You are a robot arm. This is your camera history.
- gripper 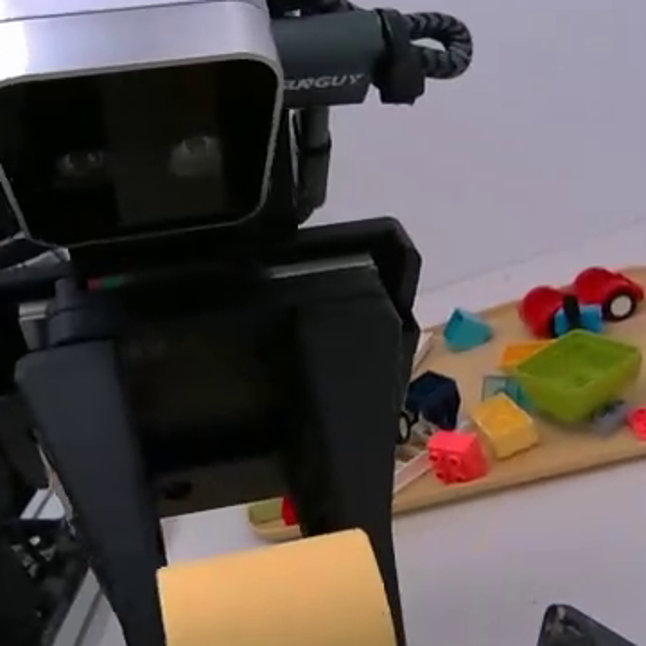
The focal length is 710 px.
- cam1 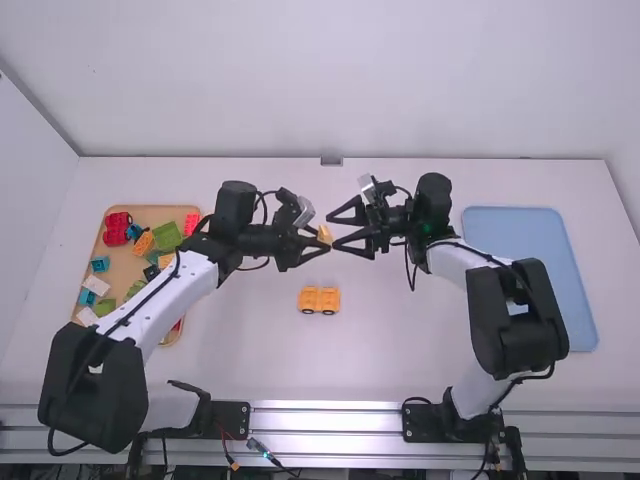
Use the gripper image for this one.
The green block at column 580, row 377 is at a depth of 509mm.
